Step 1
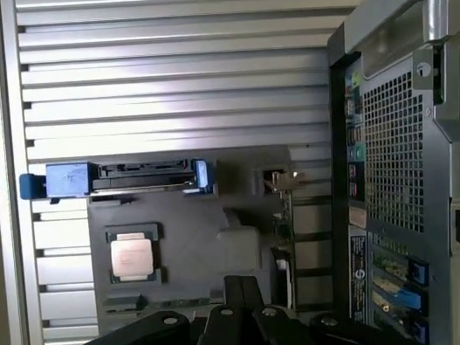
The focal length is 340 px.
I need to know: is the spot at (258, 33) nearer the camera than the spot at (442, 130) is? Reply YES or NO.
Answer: NO
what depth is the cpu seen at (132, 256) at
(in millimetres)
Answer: 338
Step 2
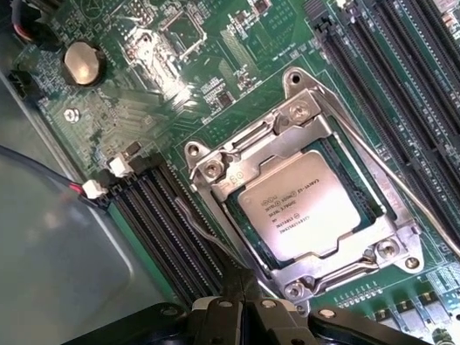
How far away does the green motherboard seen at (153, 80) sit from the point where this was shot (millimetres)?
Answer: 165
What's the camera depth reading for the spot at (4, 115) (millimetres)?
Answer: 166
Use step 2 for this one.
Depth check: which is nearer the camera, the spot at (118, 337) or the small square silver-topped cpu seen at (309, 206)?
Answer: spot at (118, 337)
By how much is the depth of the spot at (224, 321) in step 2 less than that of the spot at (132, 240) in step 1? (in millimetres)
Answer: 241
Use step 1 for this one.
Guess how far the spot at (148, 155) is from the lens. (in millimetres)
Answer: 362
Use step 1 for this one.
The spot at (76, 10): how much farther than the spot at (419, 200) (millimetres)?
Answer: 122
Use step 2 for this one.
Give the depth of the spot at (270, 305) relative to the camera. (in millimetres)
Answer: 113
